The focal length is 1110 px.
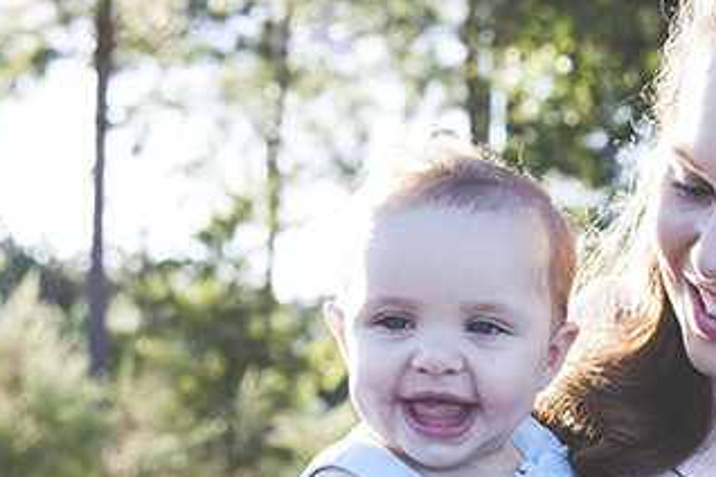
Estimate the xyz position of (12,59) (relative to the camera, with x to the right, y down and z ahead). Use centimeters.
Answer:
(-287, -149, 1009)

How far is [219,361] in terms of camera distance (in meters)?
9.40

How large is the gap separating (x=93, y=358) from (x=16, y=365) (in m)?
3.60

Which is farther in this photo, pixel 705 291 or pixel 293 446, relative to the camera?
pixel 293 446

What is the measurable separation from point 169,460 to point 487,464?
521 cm

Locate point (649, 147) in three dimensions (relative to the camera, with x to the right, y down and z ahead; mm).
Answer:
(558, -177, 2098)

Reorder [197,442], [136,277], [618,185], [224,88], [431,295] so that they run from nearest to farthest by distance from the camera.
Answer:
[431,295] → [618,185] → [197,442] → [136,277] → [224,88]

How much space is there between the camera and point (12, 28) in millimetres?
10095

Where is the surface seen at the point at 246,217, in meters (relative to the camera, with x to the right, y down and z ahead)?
(-0.94, -0.17, 9.88)

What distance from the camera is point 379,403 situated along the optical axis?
1.55 metres

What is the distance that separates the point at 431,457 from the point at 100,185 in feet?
27.8

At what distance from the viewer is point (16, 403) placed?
573 centimetres

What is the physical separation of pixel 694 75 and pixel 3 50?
9.26 metres

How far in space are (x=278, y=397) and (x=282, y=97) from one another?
4008 millimetres

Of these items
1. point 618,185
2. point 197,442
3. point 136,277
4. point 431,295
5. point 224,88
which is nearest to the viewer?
point 431,295

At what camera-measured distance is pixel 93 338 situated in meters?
9.65

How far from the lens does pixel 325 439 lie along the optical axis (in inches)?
297

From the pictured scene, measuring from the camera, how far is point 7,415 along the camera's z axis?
563cm

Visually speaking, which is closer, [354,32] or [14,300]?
[14,300]

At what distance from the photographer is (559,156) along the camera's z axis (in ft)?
19.2

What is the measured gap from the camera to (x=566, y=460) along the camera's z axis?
5.88 feet

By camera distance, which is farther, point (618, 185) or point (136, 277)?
point (136, 277)

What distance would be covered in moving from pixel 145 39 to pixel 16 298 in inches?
172
